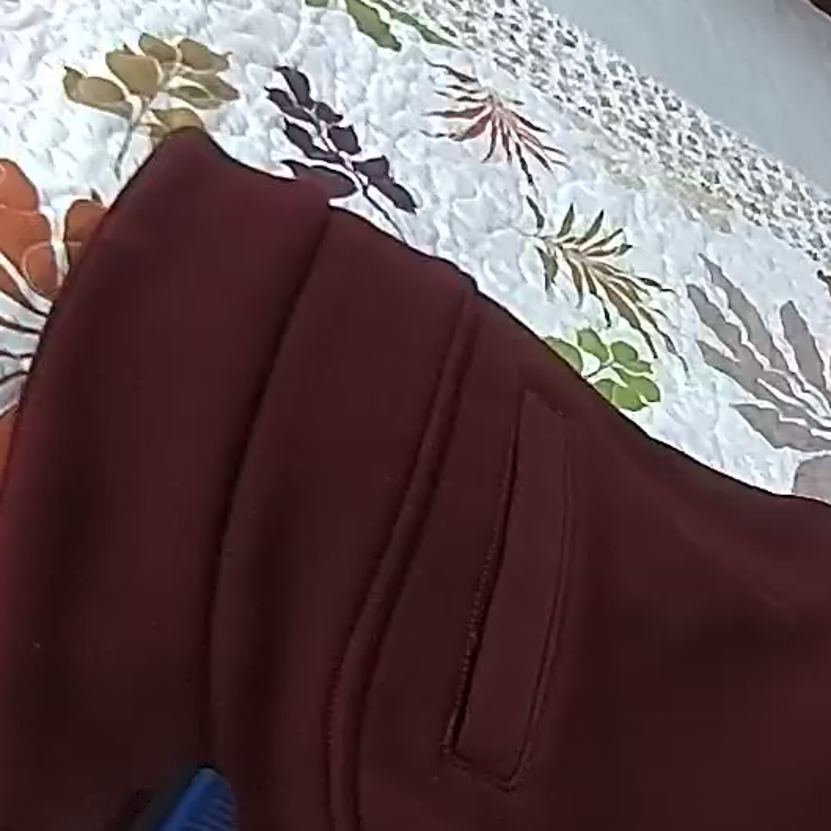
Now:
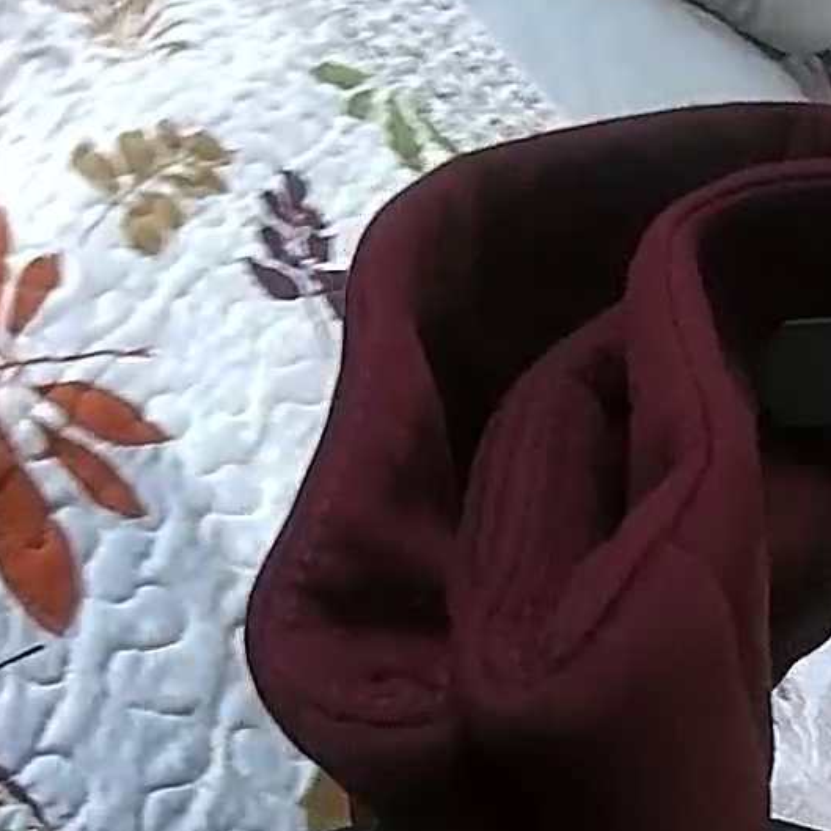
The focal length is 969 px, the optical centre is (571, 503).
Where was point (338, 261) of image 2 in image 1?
[368, 150]
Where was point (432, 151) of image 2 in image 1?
[399, 28]
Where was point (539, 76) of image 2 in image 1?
out of view
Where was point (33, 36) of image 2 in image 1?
out of view
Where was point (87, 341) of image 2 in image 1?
hidden
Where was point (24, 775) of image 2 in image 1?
out of view
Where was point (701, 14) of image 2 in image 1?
out of view
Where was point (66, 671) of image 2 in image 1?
hidden
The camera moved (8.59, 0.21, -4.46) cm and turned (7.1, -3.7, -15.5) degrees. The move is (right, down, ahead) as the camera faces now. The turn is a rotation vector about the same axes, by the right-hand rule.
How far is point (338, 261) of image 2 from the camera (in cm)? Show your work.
In image 1: (368, 150)
Lens distortion: too large to triangulate
Depth by eye ≈ 42.8 cm
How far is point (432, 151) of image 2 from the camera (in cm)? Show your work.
In image 1: (399, 28)
Lens distortion: too large to triangulate
Depth by eye ≈ 54.7 cm
